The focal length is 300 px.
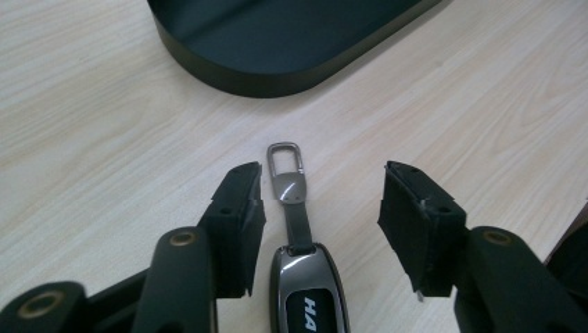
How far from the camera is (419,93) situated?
0.23 meters

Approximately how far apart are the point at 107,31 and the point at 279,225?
0.17 m

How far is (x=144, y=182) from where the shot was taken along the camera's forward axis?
179 mm

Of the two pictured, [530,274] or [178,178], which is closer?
[530,274]

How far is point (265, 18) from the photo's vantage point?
0.741 feet

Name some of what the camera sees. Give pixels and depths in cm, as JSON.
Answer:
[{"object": "metal clasp", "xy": [286, 172], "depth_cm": 19.4}]

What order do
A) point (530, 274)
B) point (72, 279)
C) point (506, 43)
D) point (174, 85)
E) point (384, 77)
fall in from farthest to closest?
point (506, 43)
point (384, 77)
point (174, 85)
point (72, 279)
point (530, 274)

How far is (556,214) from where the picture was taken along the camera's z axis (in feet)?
0.71

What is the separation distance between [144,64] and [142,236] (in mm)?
113

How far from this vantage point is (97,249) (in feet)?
0.54

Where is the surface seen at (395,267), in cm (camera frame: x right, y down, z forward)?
(6.4, 6.3, 18.8)

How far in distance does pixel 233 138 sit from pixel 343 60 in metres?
0.09

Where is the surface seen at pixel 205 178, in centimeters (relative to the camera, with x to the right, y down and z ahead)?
(-5.4, 0.7, 18.6)

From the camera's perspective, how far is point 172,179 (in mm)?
182

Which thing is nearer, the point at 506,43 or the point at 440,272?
the point at 440,272

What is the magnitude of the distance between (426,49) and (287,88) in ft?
0.42

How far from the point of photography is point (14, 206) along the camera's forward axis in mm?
165

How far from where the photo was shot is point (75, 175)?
17.4cm
